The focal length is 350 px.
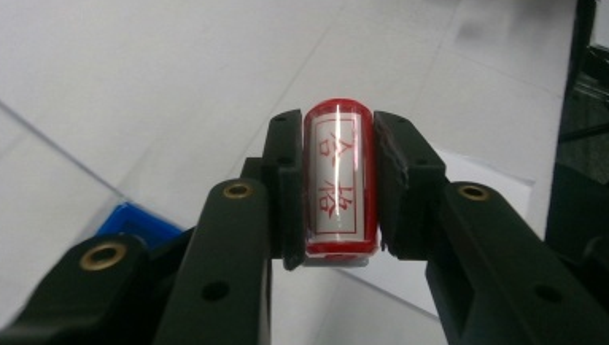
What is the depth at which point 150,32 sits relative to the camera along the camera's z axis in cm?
27.7

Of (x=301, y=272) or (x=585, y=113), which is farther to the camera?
(x=585, y=113)

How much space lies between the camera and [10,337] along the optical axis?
0.04 meters

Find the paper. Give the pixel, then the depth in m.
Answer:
[485,167], 0.236 m

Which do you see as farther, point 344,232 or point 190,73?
point 190,73

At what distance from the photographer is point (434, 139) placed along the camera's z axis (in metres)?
0.25

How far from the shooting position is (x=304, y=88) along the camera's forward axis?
0.26m

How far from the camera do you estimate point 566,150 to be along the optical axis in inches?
40.94

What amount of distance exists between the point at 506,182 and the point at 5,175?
1.056ft

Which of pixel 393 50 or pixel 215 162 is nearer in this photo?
pixel 215 162

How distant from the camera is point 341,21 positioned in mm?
298

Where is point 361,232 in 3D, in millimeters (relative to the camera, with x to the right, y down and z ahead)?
(16, 17, 98)

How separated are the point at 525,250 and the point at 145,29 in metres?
0.30

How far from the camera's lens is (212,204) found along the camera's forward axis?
0.246ft

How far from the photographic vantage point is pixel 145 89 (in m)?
0.25

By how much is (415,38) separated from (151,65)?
8.50 inches

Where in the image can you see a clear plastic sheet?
(24, 180)

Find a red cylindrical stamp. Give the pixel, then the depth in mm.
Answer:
(337, 180), 101 mm

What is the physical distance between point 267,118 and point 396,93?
0.333ft

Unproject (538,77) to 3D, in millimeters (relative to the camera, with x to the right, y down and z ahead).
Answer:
(197, -80, 284)
